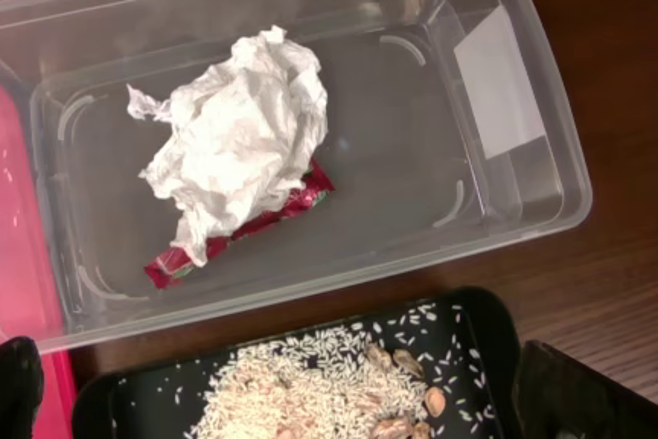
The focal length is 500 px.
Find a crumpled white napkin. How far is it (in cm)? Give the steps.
Position in the image: (236, 130)
Edges: (148, 183), (326, 107)
Apparent size = sqrt((326 - 148)**2 + (183 - 107)**2) = 194 px
Real size ~ 13.2 cm
Distance = focal length * real size / apparent size = 500 * 13.2 / 194 = 34.0 cm
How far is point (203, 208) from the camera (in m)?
0.30
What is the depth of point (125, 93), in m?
0.36
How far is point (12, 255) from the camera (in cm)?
27.0
